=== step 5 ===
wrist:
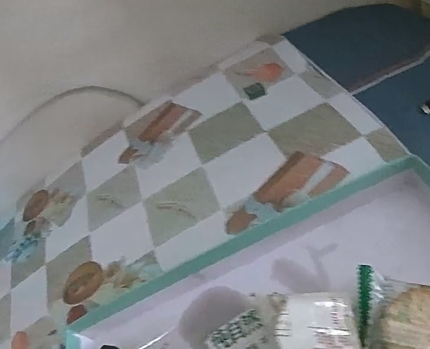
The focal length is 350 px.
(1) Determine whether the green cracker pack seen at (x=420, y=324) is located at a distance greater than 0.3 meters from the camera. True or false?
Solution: False.
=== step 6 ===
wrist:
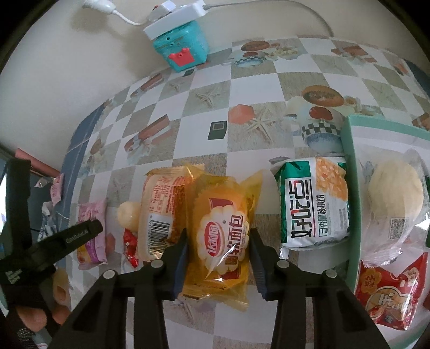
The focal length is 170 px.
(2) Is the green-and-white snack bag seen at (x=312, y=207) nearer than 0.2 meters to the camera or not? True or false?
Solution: True.
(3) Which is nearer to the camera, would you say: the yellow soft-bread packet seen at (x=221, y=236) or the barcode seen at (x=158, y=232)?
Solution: The yellow soft-bread packet.
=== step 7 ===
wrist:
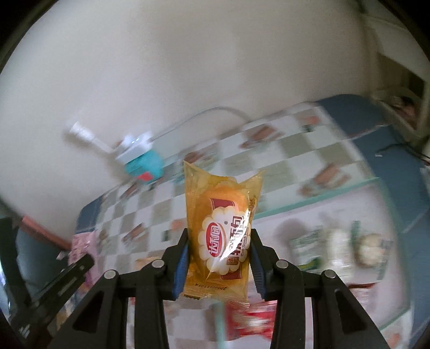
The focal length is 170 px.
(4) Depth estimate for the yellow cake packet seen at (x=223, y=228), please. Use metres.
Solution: Around 0.097 meters.
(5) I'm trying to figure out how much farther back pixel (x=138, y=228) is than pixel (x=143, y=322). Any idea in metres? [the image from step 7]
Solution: Around 0.343 meters.
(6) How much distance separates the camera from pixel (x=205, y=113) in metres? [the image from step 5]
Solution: Around 0.375 meters.
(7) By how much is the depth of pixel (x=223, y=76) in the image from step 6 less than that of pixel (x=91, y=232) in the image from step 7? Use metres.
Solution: 0.287 meters.
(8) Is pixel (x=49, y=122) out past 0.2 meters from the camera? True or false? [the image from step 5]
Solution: True.
